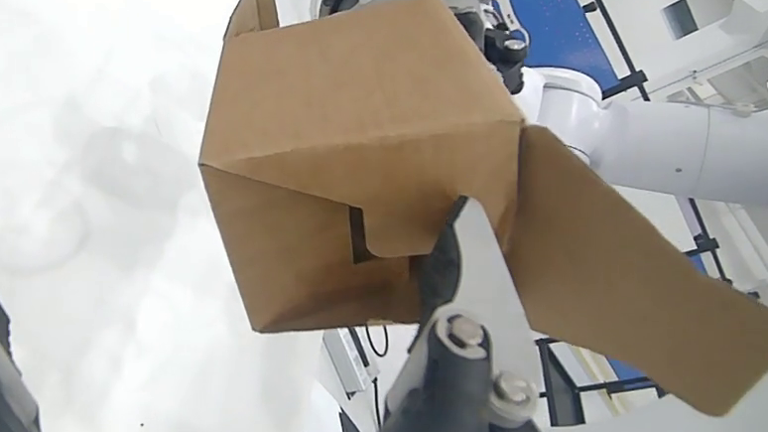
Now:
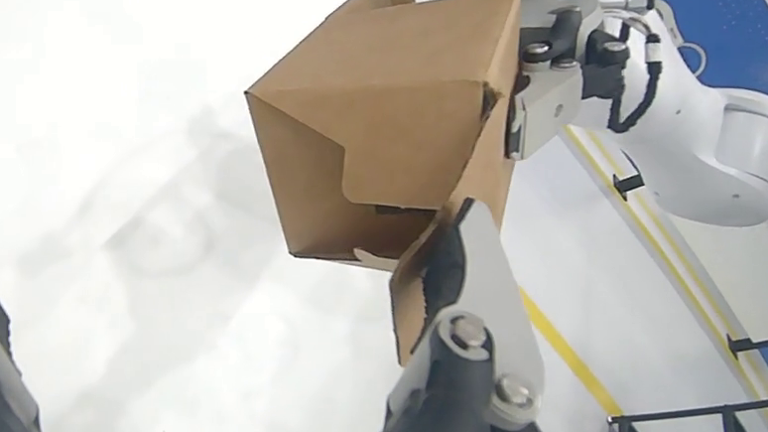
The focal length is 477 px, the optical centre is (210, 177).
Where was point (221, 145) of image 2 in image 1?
[89, 124]
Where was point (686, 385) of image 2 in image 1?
hidden
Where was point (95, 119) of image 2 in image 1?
out of view
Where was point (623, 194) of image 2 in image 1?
hidden
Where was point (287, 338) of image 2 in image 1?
[165, 323]
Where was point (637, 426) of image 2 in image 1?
hidden
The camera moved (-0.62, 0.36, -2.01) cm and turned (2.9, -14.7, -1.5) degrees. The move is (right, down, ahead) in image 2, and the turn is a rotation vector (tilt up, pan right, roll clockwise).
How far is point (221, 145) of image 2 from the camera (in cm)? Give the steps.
In image 1: (89, 124)
Lens distortion: small
Corrected for the turn = (89, 124) rotated by (-2.9, 14.7, 1.5) degrees = (215, 148)
Shift in x = 215 - 221 = -6 px, too small to triangulate
Estimated depth ≈ 43.8 cm
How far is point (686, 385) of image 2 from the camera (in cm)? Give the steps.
In image 1: hidden, so can't triangulate
Estimated depth ≈ 215.3 cm
